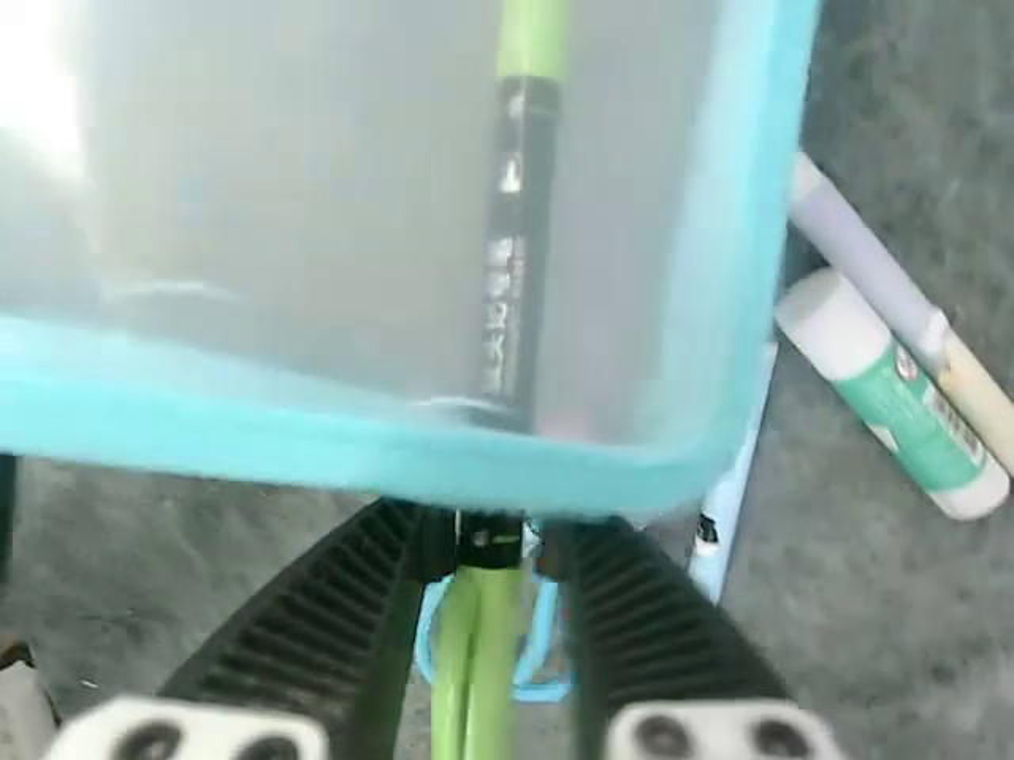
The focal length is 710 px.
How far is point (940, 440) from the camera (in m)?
0.193
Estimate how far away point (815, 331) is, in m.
0.195
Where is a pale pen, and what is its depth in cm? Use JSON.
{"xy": [856, 238], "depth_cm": 18.3}
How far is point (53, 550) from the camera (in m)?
0.227
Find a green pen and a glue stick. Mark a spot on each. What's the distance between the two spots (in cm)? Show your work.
Green pen: pixel (474, 664), depth ≈ 13.6 cm
Glue stick: pixel (889, 396), depth ≈ 19.0 cm
Offset in the image plane ≈ 11.7 cm
Depth offset = 19.0 - 13.6 = 5.4 cm
Distance = sqrt(offset in the image plane^2 + depth offset^2) = sqrt(11.7^2 + 5.4^2) = 12.9 cm
